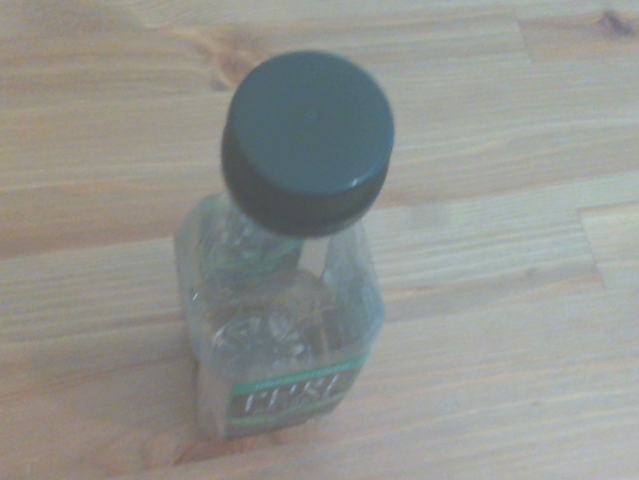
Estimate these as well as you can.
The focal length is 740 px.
Does the camera see the spot at pixel (389, 14) from a shorter distance than the bottle seen at (288, 258)? Return JSON.
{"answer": false}
Report the depth value at the spot at pixel (517, 410). Answer in mm. Return JSON.
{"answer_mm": 350}
I want to know how far the spot at pixel (318, 173) is from the camera. Answer in mm. Return JSON.
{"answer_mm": 163}
What is the Euclidean distance between the bottle seen at (288, 258) and the spot at pixel (305, 58) (mm)? Return JSON.
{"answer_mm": 54}
If I'm looking through this camera, how far away is the spot at pixel (405, 77) (mm)? Return JSON.
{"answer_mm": 424}
Range to the spot at pixel (251, 25) (mm)? Return JSON.
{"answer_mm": 424}
